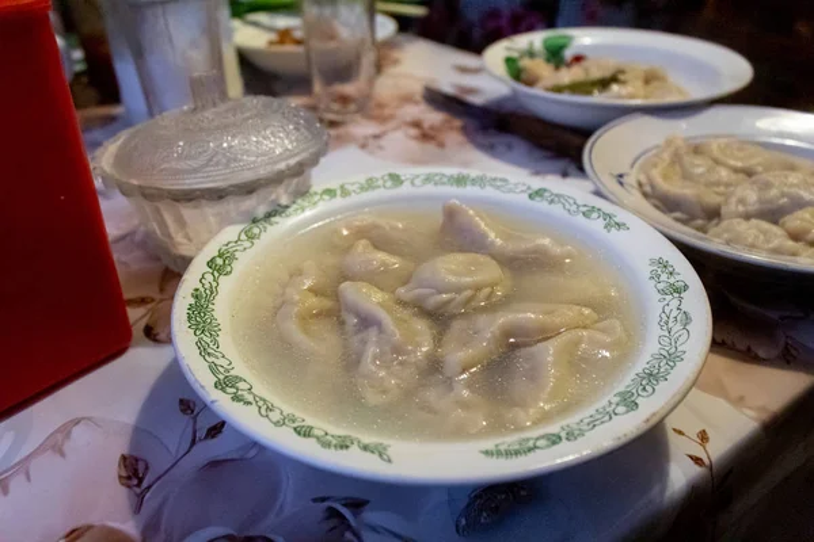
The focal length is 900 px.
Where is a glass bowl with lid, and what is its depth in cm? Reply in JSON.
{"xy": [210, 168], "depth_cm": 45.9}
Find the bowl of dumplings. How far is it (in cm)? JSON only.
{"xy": [441, 328], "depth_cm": 41.7}
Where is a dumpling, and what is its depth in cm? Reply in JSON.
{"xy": [506, 332], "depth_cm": 40.6}
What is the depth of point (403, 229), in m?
0.49
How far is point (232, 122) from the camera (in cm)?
48.4
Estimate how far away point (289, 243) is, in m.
0.47
